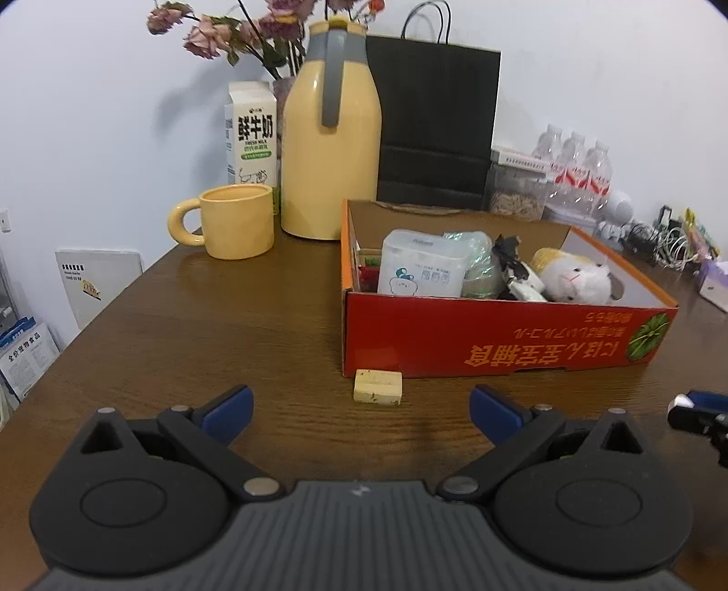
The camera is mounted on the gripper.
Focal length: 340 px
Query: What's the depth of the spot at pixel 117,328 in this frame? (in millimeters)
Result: about 262 millimeters
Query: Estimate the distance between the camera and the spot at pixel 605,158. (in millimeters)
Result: about 542 millimeters
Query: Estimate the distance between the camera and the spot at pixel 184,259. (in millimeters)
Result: about 394 millimeters
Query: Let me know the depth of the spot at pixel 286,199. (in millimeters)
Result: about 450 millimeters
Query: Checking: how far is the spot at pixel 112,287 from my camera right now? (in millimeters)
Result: about 826 millimeters
